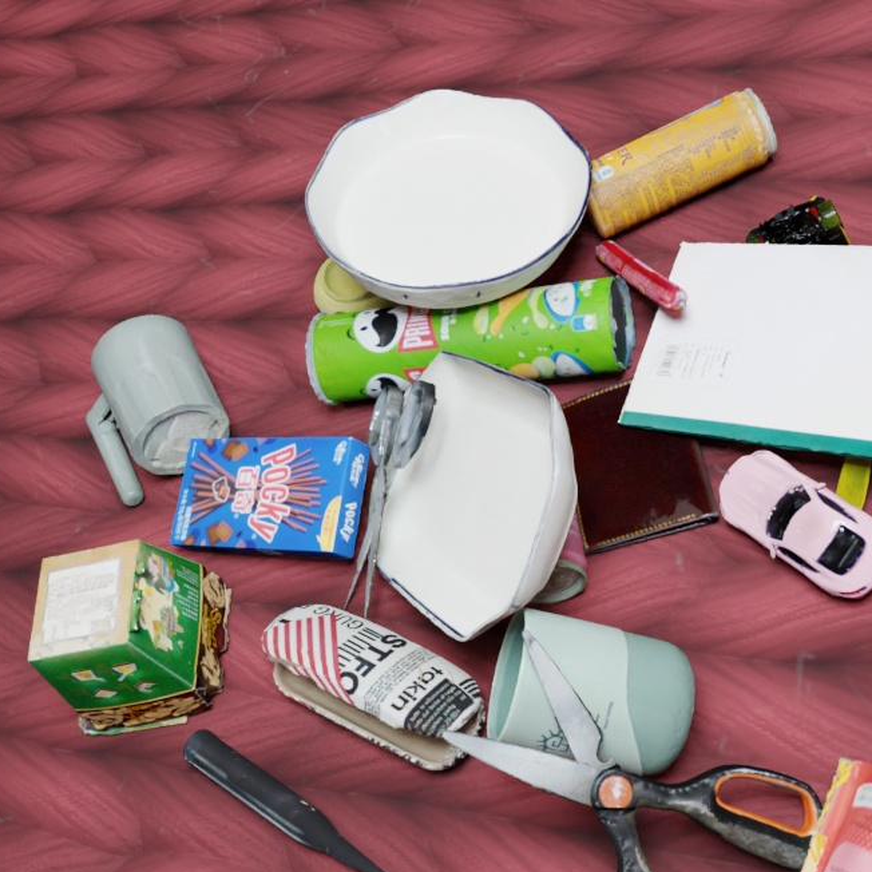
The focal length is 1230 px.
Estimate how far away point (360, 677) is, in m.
0.781
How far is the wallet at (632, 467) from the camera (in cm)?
84.6
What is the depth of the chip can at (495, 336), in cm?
90.6
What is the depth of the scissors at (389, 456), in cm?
86.2
